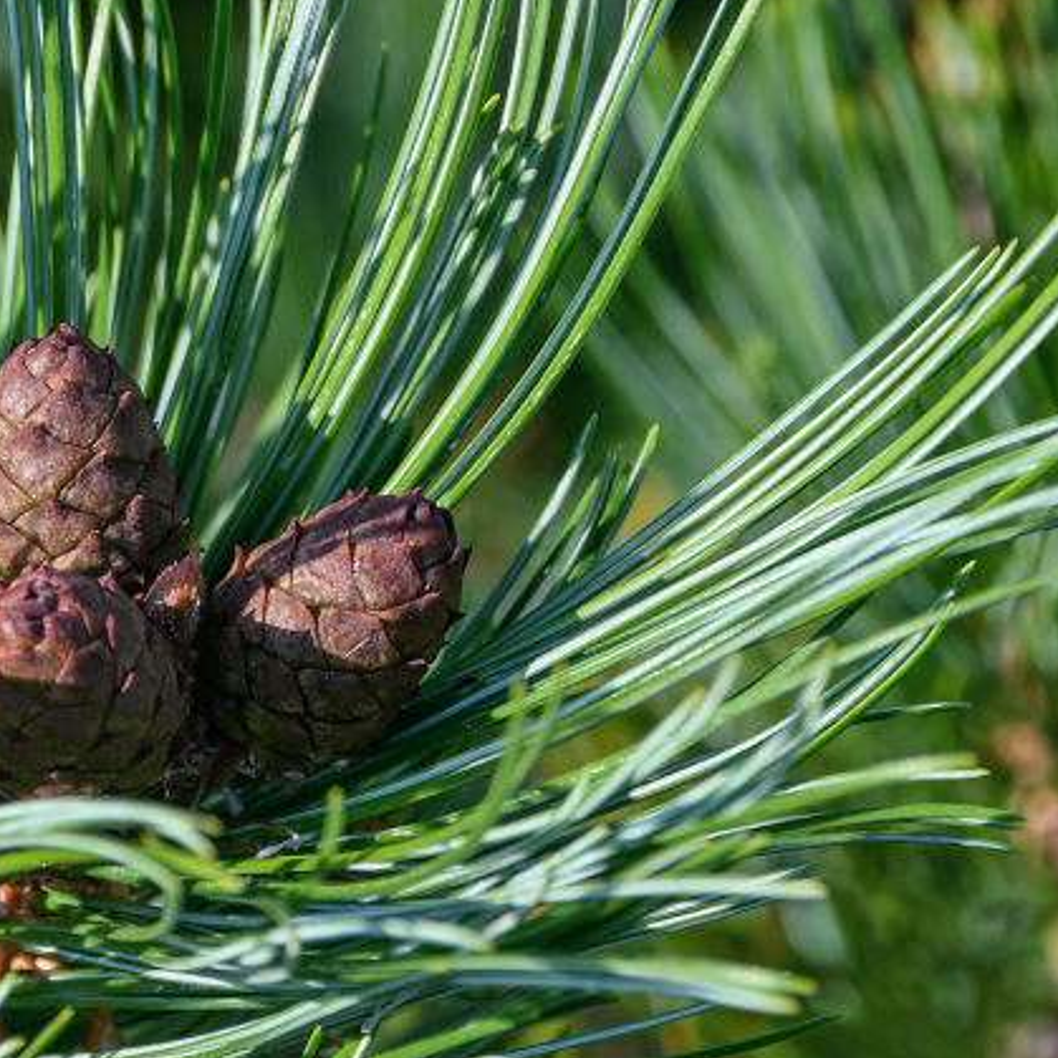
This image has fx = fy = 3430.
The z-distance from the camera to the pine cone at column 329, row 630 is 25.1 centimeters.
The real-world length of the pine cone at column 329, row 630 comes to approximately 2.3 centimeters.
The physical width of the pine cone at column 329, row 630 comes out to 1.6 centimeters.
